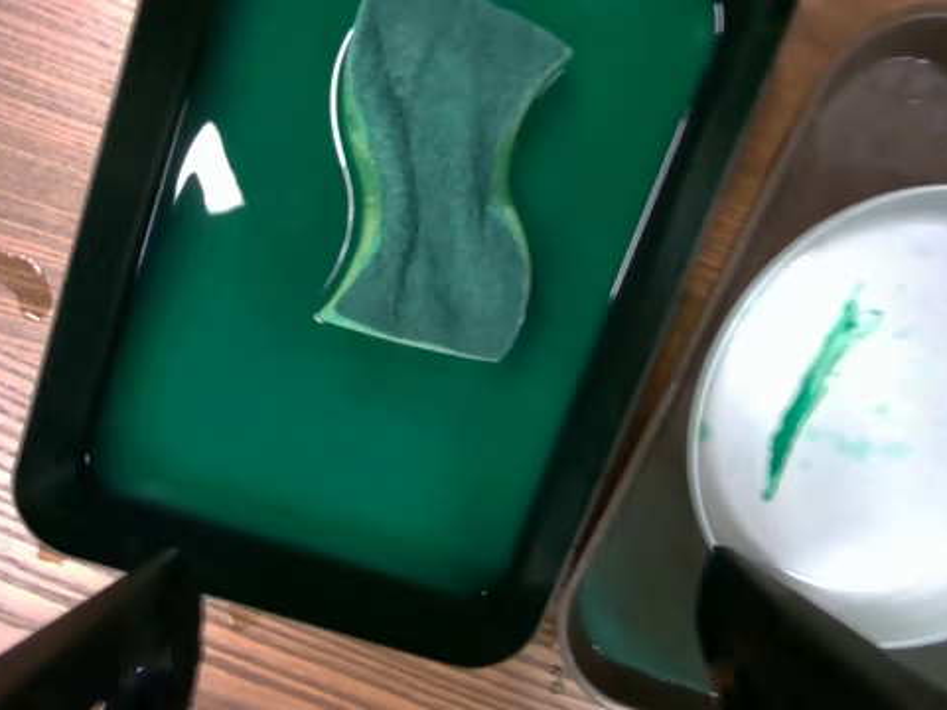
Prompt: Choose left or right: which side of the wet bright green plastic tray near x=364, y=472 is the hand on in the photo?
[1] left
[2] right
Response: [2]

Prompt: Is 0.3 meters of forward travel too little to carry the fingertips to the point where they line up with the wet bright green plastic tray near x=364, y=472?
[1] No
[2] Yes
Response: [1]

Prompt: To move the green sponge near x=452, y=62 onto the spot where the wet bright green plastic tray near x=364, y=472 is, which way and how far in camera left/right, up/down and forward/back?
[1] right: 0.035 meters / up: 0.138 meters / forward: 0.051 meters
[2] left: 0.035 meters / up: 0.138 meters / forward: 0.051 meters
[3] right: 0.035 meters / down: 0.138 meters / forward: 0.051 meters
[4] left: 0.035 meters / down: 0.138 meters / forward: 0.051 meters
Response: [4]

